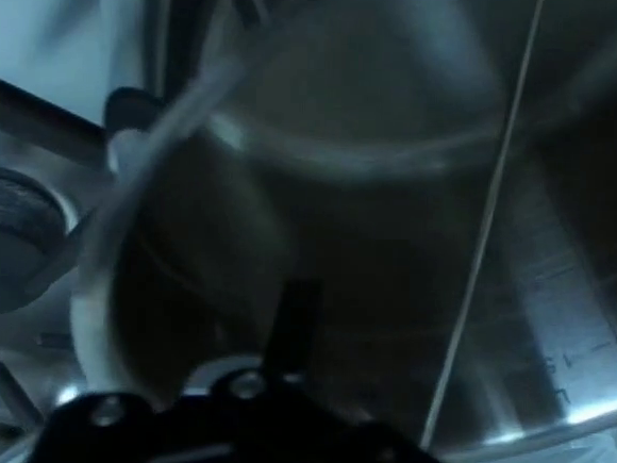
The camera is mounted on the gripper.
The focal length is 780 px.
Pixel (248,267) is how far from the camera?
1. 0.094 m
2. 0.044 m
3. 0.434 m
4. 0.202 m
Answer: 4
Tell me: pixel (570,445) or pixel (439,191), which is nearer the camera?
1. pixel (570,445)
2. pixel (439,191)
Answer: 1
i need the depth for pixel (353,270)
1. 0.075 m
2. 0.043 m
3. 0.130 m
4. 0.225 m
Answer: 4
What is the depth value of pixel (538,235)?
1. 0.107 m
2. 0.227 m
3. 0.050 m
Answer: 2
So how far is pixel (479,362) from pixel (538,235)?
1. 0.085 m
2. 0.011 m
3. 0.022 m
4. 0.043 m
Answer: 4
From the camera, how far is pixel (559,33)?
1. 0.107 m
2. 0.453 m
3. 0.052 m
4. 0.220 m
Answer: 4
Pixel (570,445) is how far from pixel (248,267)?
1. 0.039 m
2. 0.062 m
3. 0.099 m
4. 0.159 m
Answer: 3
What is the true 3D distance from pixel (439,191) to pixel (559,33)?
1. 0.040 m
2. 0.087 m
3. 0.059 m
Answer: 3
